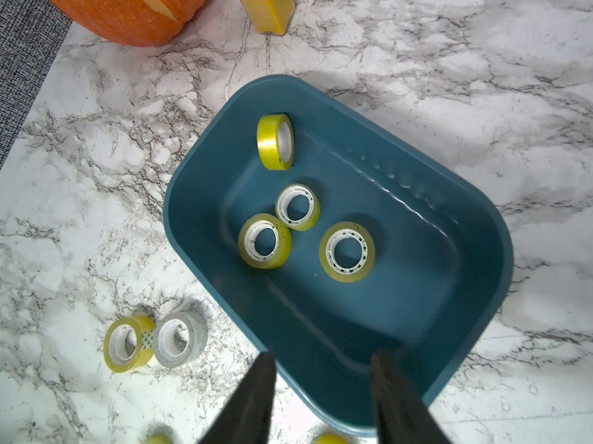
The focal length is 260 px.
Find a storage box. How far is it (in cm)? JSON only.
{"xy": [402, 286], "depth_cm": 22.0}
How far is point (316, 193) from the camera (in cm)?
25.6
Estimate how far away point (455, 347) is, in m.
0.152
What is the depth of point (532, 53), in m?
0.241
